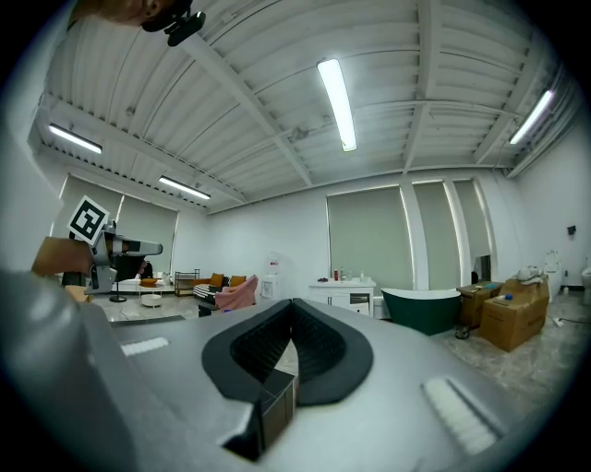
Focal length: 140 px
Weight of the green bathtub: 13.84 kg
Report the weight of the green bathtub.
13.84 kg
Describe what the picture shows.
A wide-angle view past a gripper with black fingers shows a white-walled room with a ribbed ceiling, tube lights, window blinds, a dark green bathtub, a white cabinet, cardboard boxes and another robotic device on the left.
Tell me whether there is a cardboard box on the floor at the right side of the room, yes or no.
Yes, there is.
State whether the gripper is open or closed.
The gripper's black fingers are closed, with their tips meeting.
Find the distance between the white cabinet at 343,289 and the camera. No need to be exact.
Approximately 2.4 m.
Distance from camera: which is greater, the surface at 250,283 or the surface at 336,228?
The surface at 336,228 is the more distant one.
